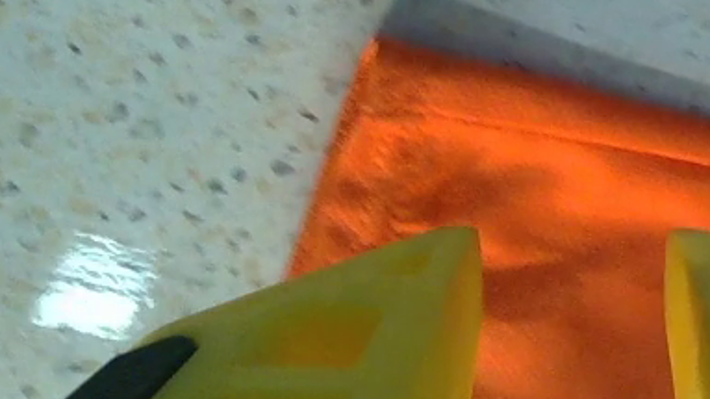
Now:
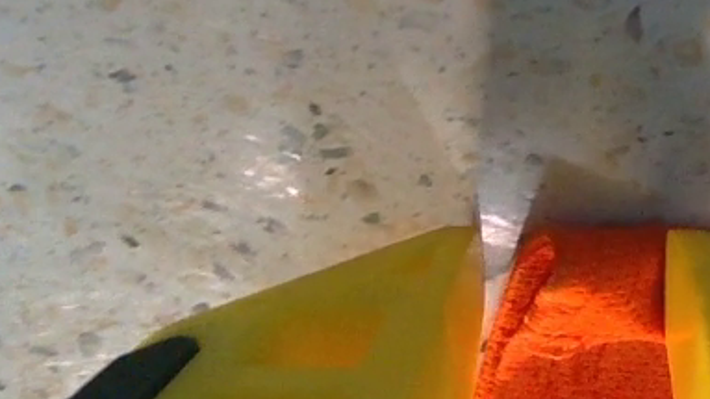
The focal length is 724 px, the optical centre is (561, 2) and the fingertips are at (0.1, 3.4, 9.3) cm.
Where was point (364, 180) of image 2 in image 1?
[250, 9]
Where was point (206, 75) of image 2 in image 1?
out of view
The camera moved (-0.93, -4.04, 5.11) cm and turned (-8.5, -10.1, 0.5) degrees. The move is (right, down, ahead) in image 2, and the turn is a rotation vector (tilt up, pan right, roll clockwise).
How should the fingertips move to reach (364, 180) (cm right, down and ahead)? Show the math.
Match in image 1: (250, 9)
Lens distortion: small
Without the rotation = (250, 9) rotated by (8.5, 10.1, -0.5) degrees = (390, -95)
Shift in y = -95 - 180 = -275 px
Pixels from centre = -95 - 2 = -97 px
Depth = (focal length * move down - pixels from centre * move ahead) / shift = (724 * (-4.04) - (-97) * 5.11) / (-275) = (-2924.96 - (-495.67)) / (-275) = -2429.29 / (-275) = 8.8 cm
Right of the camera = (x - centre x) * depth / focal length = (364 - 561) * 8.8 / 724 = -2.4 cm
Down from the camera = (y - centre y) * depth / focal length = (180 - 2) * 8.8 / 724 = 2.2 cm
Offset = (right, down, depth) - fingertips = (-2.4, 2.2, 8.8) - (0.1, 3.4, 9.3) = (-2.5, -1.2, -0.5) cm
Is that point where the fingertips would close? maybe
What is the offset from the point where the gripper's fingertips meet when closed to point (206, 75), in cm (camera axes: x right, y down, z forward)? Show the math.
Match in image 1: out of view, so can't triangulate
Estimated depth ≈ 8.1 cm
Right of the camera = (x - centre x) * depth / focal length = (206 - 561) * 8.1 / 724 = -4.0 cm
Down from the camera = (y - centre y) * depth / focal length = (75 - 2) * 8.1 / 724 = 0.8 cm
Offset = (right, down, depth) - fingertips = (-4.0, 0.8, 8.1) - (0.1, 3.4, 9.3) = (-4.1, -2.6, -1.2) cm
Is that point where the fingertips would close? no
